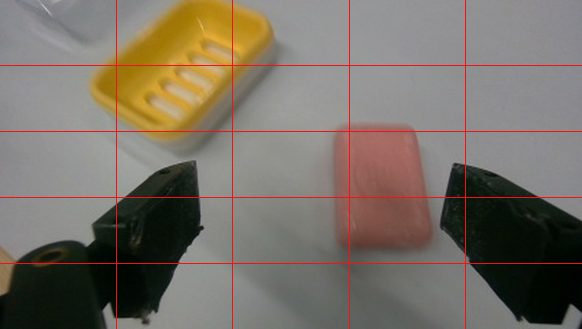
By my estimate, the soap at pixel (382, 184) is 175 millimetres from the camera.
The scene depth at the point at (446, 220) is 92 millimetres.
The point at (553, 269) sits 63 millimetres from the camera.
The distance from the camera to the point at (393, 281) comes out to 178 millimetres.
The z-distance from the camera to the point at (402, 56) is 258 millimetres.
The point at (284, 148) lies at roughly 223 millimetres from the camera.
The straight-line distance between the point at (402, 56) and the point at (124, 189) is 249 millimetres.
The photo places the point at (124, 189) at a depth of 214 millimetres.
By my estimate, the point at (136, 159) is 225 millimetres from the camera.
